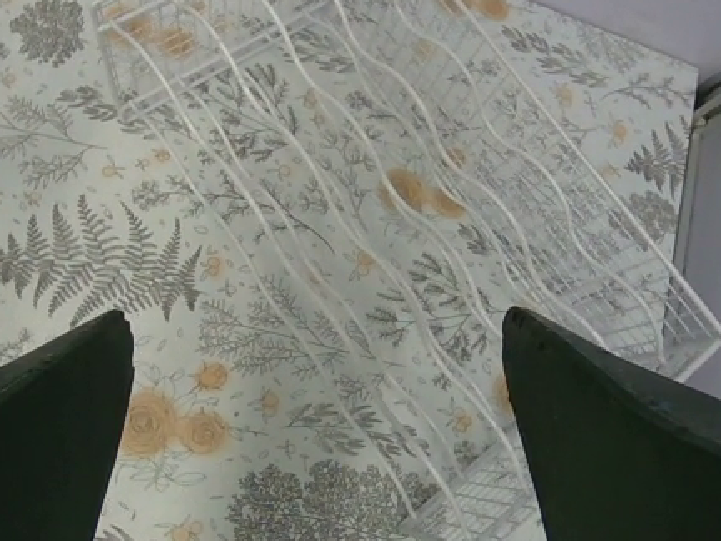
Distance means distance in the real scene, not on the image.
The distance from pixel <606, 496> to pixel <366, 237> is 42.6 centimeters.
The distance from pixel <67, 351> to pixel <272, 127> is 43.2 centimeters.
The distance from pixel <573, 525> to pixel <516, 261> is 44.5 centimeters.
